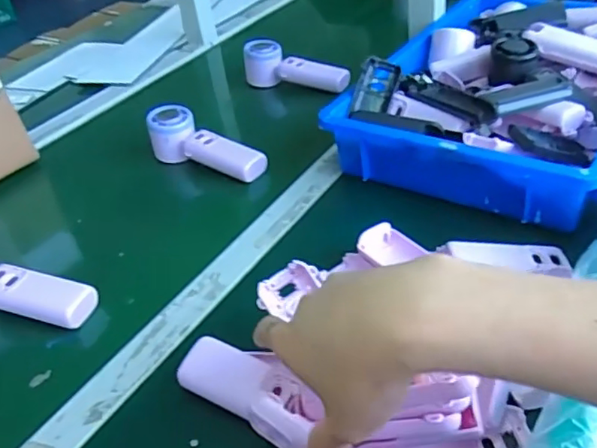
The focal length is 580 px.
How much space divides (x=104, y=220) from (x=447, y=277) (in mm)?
742

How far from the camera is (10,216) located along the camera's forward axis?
79.9 centimetres

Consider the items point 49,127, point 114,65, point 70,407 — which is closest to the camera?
point 70,407

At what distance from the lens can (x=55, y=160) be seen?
832 millimetres

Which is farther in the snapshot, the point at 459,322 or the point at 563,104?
the point at 563,104

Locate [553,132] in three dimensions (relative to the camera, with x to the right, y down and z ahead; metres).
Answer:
(0.258, -0.093, 0.584)

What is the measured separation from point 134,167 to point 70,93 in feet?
0.60

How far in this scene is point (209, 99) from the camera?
1119 millimetres

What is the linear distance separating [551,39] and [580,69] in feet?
0.17

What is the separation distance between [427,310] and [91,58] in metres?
0.97

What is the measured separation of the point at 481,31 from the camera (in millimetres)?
769

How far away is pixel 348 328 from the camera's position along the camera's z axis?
0.26 m

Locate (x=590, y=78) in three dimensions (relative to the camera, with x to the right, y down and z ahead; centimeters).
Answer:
(33.8, -16.8, 66.6)

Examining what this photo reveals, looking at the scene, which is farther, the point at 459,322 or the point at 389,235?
the point at 389,235

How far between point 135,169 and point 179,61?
0.24 meters

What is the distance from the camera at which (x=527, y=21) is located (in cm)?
74.9

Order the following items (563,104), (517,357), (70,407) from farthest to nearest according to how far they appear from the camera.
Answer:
1. (563,104)
2. (70,407)
3. (517,357)

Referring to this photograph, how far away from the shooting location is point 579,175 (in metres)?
0.49

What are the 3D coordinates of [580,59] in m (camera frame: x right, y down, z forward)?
(0.330, -0.193, 0.674)

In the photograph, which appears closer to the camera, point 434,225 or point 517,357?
point 517,357

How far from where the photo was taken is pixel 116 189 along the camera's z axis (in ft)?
2.96

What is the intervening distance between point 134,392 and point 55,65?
0.79 metres

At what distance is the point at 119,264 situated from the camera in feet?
2.96
